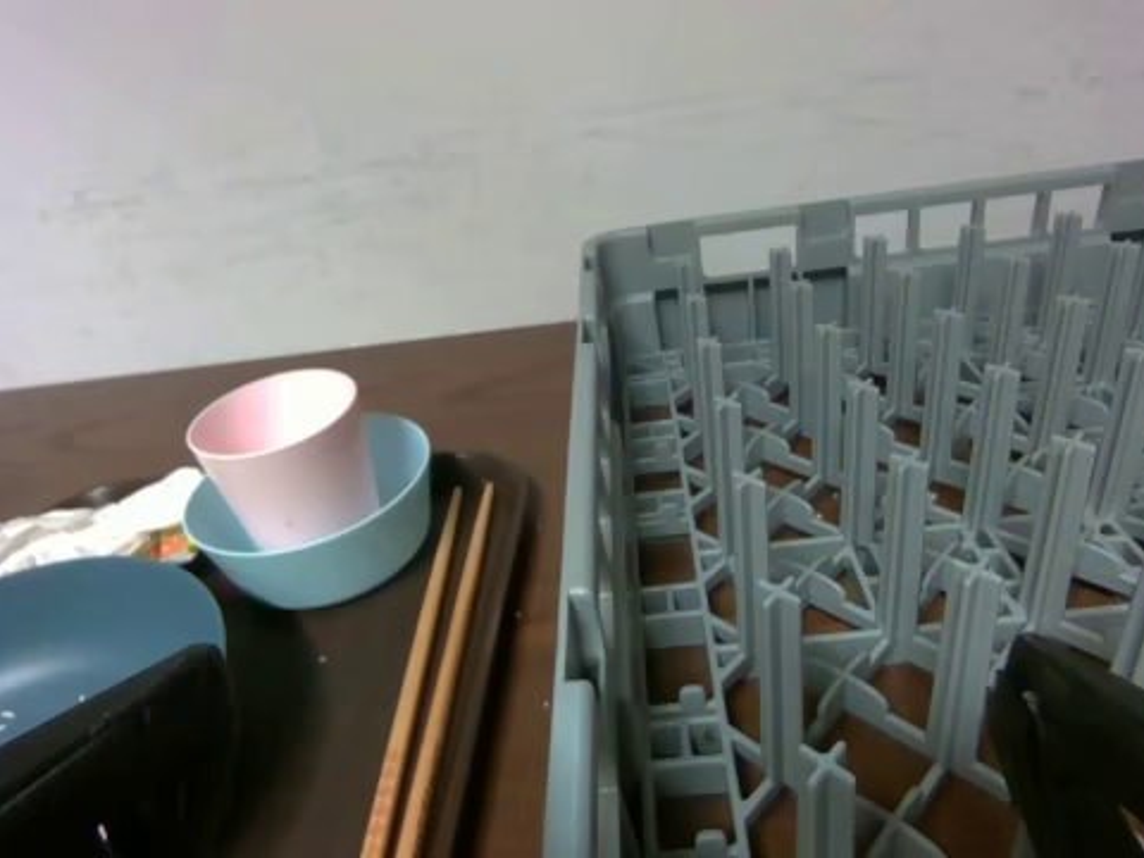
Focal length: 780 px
Q: How wide do my fingers need to spread to hold the pink cup, in cm? Answer in JSON.
A: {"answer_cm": 6.5}
Q: How far is the pink cup near (303,456) to the pale blue bowl near (330,570), in cm? Answer in JSON.
A: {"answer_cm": 5.5}
Q: How far away does the pale blue bowl near (330,570) sit from the point where this was shot, in cm? Answer in JSON.
A: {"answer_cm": 34.5}
